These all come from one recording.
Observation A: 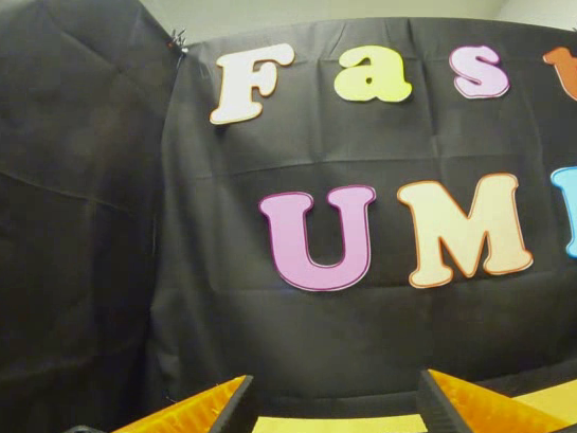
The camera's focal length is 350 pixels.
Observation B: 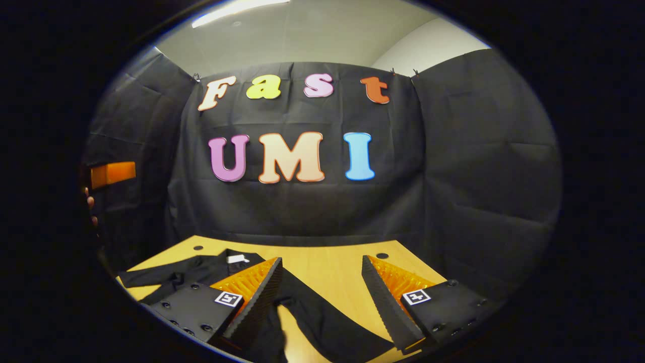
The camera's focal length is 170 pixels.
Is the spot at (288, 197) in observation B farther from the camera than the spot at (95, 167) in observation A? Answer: yes
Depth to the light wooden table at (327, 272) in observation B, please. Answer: 19.7 inches
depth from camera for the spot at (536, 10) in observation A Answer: 45.7 inches
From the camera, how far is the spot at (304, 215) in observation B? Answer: 35.2 inches
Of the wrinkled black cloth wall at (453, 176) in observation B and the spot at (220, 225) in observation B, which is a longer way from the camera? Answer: the spot at (220, 225) in observation B
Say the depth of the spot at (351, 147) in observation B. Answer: 34.1 inches
